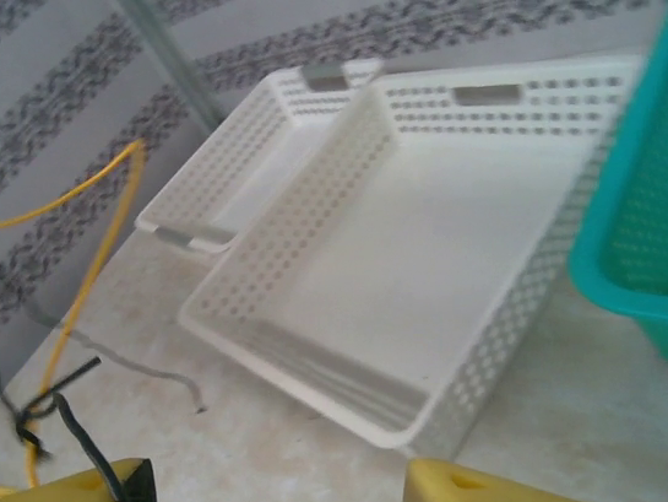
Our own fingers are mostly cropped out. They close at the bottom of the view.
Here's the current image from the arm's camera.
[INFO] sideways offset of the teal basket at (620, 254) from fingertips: right: 189mm
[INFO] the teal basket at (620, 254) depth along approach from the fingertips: 177mm
